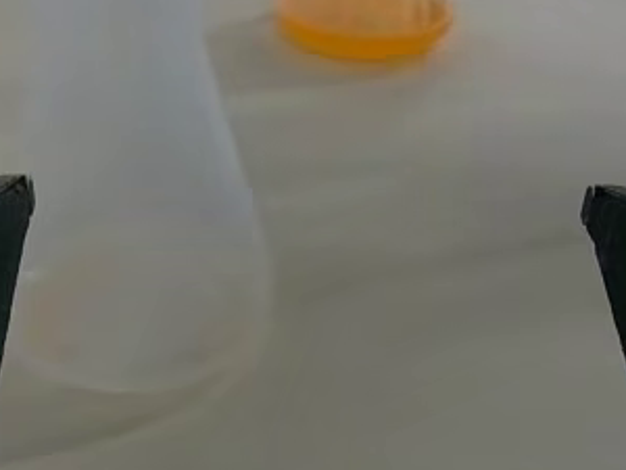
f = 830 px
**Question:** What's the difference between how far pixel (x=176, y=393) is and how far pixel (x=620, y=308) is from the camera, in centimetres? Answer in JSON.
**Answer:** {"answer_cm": 11.7}

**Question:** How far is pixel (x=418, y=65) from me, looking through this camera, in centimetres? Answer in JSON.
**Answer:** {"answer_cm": 38.9}

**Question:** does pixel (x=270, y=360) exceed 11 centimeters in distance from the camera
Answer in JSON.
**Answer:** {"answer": true}

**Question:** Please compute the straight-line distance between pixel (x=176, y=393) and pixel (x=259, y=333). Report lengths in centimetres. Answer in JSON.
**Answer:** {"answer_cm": 3.1}

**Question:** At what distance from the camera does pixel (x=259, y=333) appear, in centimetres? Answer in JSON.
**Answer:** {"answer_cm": 23.4}

